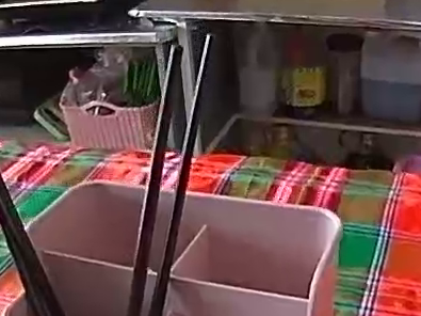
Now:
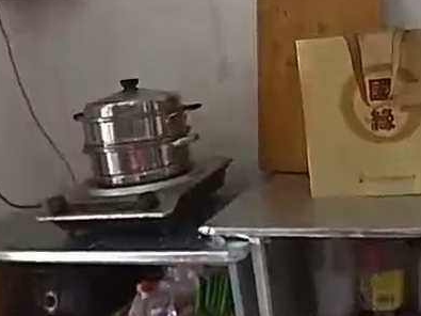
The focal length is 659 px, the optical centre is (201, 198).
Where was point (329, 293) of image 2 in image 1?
[253, 87]
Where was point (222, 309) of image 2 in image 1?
[148, 90]
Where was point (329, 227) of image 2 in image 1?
[253, 12]
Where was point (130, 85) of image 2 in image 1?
out of view
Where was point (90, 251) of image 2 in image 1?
[24, 35]
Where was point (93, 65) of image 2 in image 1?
out of view
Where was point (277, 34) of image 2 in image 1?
out of view
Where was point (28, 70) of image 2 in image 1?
out of view
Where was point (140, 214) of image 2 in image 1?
out of view
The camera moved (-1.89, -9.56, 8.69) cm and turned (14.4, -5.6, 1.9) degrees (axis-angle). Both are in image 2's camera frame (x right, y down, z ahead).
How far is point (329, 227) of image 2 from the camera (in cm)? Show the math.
Same point in image 1: (253, 12)
Lens distortion: too large to triangulate
Depth: about 113.8 cm
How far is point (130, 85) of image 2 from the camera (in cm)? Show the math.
Same point in image 1: out of view, so can't triangulate
Depth: about 143.5 cm
